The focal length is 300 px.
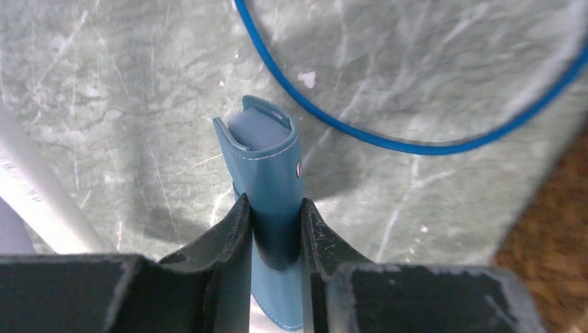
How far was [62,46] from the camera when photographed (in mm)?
237

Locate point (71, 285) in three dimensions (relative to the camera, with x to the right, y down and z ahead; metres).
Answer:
(-0.024, 0.013, 0.032)

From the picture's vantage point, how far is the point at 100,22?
22.2 cm

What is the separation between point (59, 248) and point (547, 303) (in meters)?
0.287

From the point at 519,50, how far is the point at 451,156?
0.070m

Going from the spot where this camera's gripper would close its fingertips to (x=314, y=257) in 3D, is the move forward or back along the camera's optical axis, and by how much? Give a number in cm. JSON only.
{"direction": "back", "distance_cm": 7.1}

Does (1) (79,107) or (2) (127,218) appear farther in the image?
(2) (127,218)

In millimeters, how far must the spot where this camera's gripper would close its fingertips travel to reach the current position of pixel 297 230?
52

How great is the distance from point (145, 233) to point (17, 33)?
0.645 feet

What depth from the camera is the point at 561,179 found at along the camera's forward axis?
0.567 ft

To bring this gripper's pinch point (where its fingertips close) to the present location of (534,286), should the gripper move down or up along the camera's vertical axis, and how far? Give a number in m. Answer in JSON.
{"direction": "down", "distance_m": 0.049}

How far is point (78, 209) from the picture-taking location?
19.3 centimetres

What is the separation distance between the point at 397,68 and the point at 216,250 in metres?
0.159

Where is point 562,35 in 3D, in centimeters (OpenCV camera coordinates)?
(14.6, -7.2, 16.1)

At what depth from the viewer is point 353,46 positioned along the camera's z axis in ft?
0.615

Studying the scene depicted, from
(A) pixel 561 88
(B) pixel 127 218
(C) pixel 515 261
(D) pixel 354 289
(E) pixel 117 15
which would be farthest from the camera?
(B) pixel 127 218

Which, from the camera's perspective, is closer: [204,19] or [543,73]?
[543,73]

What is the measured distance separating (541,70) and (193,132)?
232mm

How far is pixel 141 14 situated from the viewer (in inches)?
8.38

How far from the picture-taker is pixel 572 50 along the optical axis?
0.534 feet

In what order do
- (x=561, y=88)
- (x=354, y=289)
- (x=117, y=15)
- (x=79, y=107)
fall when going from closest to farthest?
(x=354, y=289) < (x=561, y=88) < (x=117, y=15) < (x=79, y=107)

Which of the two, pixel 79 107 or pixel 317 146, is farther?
pixel 79 107

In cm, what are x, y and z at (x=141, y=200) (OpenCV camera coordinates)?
(-14.0, 3.0, 27.3)

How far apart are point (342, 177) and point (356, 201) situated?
2.1 centimetres

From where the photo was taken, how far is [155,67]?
224 millimetres

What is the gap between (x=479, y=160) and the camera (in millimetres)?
193

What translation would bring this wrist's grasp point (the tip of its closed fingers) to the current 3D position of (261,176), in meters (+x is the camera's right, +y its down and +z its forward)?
(-0.006, -0.014, -0.033)
